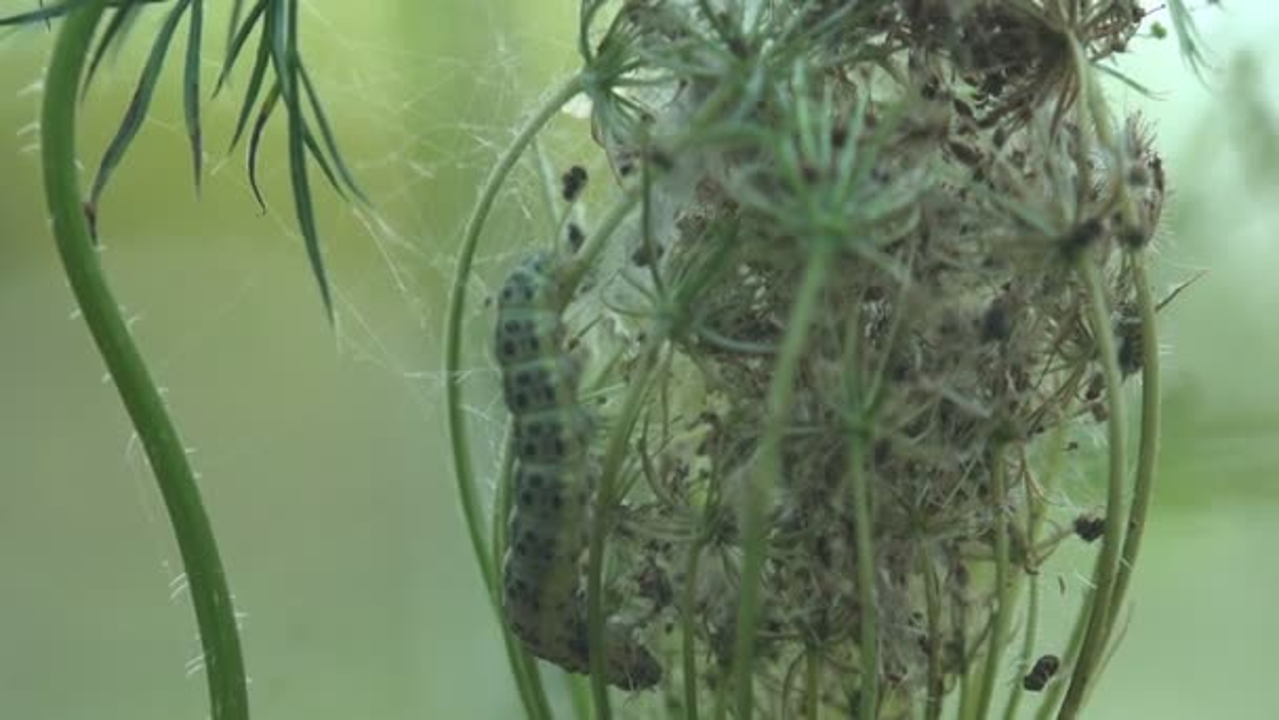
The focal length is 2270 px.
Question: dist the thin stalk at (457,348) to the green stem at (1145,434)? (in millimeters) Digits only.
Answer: 31

